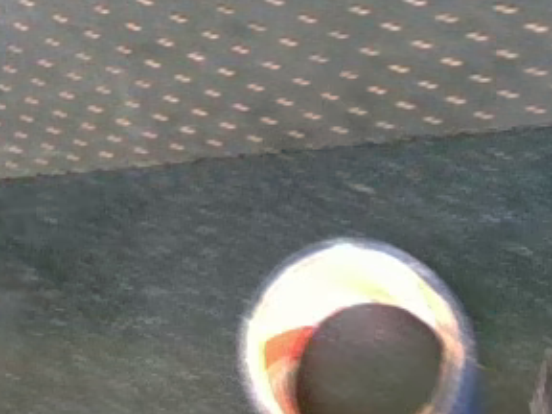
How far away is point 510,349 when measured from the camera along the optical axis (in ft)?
0.921

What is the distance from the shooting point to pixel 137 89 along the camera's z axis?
0.358 metres

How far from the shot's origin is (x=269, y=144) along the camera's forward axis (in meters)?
0.380

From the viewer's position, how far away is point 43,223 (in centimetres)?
41.1

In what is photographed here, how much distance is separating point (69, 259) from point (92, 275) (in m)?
0.023

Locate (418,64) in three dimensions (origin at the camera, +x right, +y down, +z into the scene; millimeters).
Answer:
(71, -72, 315)

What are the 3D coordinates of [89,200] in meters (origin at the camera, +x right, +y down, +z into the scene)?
(-0.123, -0.005, 0.409)

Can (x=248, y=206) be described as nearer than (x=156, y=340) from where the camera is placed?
No

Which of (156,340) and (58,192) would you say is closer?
(156,340)

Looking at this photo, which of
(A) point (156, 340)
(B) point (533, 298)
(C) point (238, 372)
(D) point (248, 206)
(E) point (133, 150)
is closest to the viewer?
(B) point (533, 298)

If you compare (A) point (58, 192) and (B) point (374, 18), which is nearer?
(B) point (374, 18)

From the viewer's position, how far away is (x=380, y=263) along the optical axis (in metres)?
0.274

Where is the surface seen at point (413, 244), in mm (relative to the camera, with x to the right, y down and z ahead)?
(69, 18, 322)

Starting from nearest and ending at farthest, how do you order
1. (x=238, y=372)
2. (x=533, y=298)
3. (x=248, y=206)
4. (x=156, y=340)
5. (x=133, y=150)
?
1. (x=533, y=298)
2. (x=238, y=372)
3. (x=156, y=340)
4. (x=248, y=206)
5. (x=133, y=150)

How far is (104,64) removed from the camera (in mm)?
347

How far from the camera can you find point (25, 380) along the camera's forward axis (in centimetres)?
34.6

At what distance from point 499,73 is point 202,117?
0.165 metres

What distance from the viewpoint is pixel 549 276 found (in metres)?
0.292

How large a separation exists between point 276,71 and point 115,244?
14.5 centimetres

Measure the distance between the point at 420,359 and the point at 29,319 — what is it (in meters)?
0.225

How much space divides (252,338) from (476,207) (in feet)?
0.443

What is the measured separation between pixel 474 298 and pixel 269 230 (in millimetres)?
114

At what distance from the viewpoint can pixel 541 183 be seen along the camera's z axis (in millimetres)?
318
